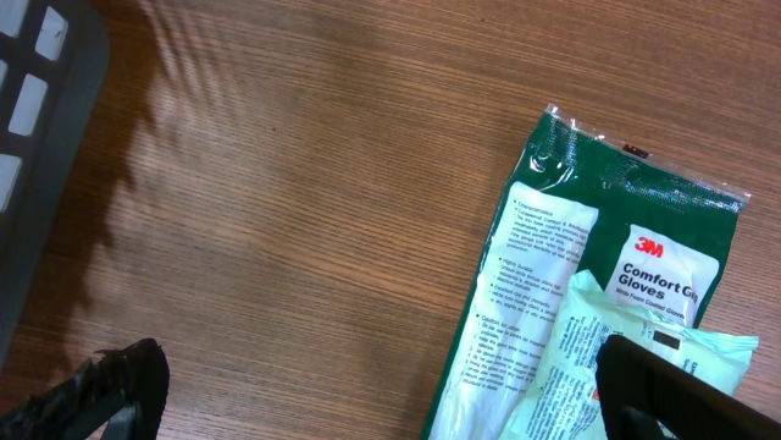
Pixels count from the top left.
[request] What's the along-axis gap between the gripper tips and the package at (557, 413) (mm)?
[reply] 75 millimeters in the pointing direction.
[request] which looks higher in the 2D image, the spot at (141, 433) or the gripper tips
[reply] The gripper tips are higher in the 2D image.
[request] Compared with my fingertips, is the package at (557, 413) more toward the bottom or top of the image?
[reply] The package at (557, 413) is closer to the bottom edge than the fingertips.
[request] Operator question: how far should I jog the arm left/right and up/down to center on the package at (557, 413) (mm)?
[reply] You'd go 91 millimeters right and 115 millimeters down.
